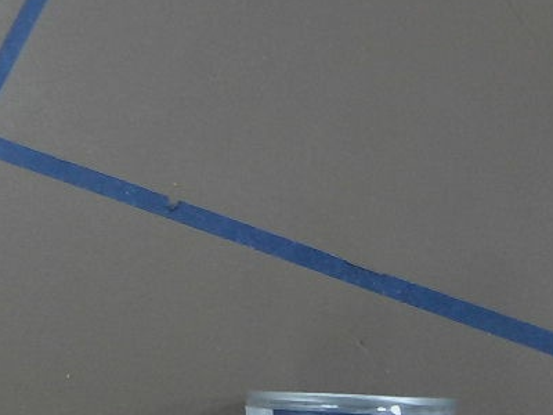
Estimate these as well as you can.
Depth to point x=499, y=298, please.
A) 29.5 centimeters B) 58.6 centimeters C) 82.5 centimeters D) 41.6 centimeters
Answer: A)
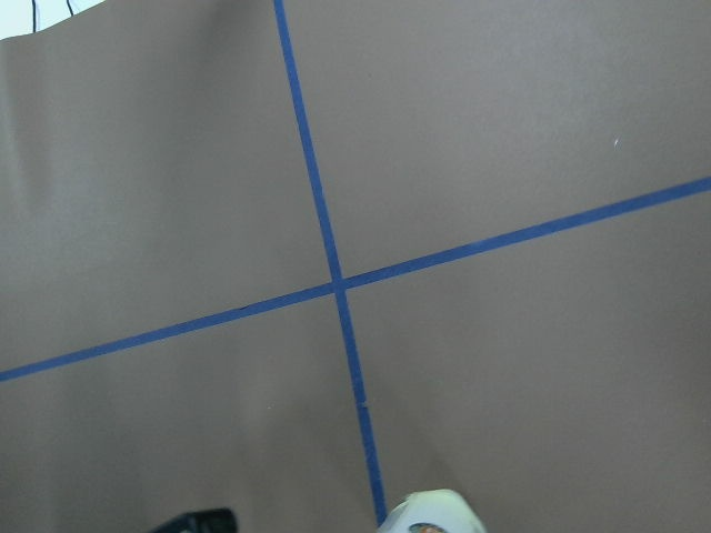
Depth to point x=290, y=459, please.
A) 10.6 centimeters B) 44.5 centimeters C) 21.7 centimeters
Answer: B)
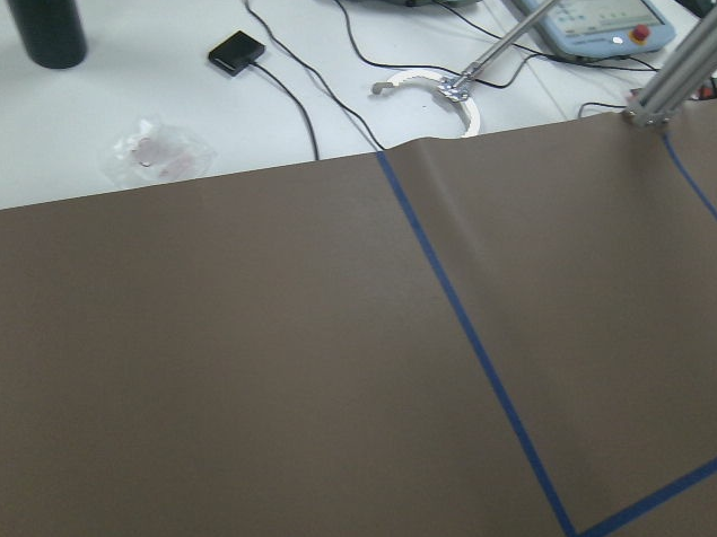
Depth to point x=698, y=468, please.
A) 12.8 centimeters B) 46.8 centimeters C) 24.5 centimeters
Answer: B)
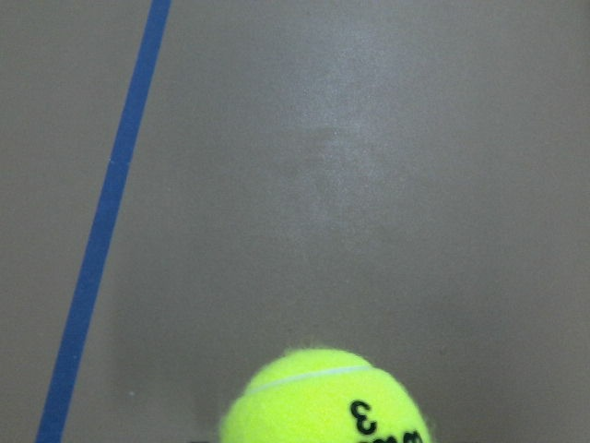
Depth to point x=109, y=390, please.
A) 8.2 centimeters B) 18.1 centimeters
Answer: B)
